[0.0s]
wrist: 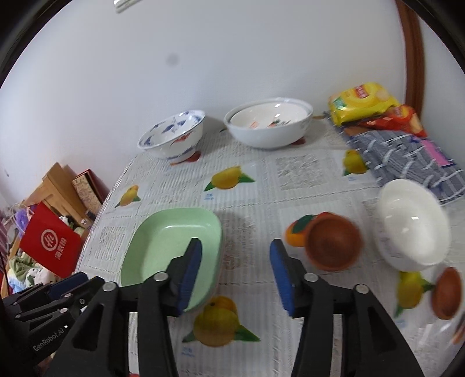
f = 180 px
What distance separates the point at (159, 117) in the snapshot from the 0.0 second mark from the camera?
Judging by eye, the point at (159, 117) in the snapshot from the 0.0 second mark is 18.4 in from the camera.
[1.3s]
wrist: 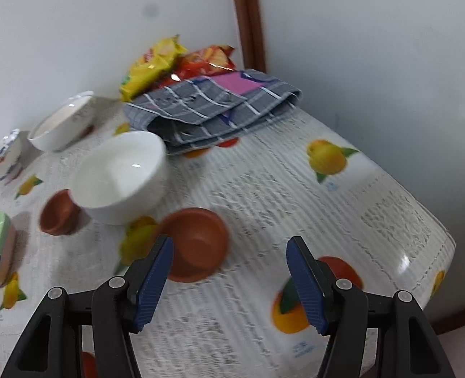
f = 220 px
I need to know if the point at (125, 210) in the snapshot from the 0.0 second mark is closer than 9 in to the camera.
no
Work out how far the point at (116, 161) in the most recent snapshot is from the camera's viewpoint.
Measured from the camera, the point at (116, 161) in the most recent snapshot is 10.3 in away.
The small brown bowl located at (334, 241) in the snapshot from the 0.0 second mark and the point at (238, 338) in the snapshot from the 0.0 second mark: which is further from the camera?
For the small brown bowl located at (334, 241) in the snapshot from the 0.0 second mark versus the point at (238, 338) in the snapshot from the 0.0 second mark, the deeper object is the small brown bowl located at (334, 241) in the snapshot from the 0.0 second mark.
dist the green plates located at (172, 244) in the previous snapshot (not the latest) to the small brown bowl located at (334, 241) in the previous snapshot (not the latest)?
The real-world distance between the green plates located at (172, 244) in the previous snapshot (not the latest) and the small brown bowl located at (334, 241) in the previous snapshot (not the latest) is approximately 8.6 in.
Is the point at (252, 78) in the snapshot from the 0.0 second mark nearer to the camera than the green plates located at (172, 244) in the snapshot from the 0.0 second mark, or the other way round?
Between the green plates located at (172, 244) in the snapshot from the 0.0 second mark and the point at (252, 78) in the snapshot from the 0.0 second mark, the one more in the foreground is the green plates located at (172, 244) in the snapshot from the 0.0 second mark.
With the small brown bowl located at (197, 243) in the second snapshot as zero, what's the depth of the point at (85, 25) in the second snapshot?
Seen from the camera, the point at (85, 25) in the second snapshot lies further off than the small brown bowl located at (197, 243) in the second snapshot by about 5.9 in.
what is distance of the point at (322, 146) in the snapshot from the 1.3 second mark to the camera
Relative to the camera, the point at (322, 146) in the snapshot from the 1.3 second mark sits at a depth of 11.1 in.
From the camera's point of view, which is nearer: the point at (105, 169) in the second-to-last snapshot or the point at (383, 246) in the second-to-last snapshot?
Looking at the point at (105, 169) in the second-to-last snapshot and the point at (383, 246) in the second-to-last snapshot, the camera sits closer to the point at (383, 246) in the second-to-last snapshot.
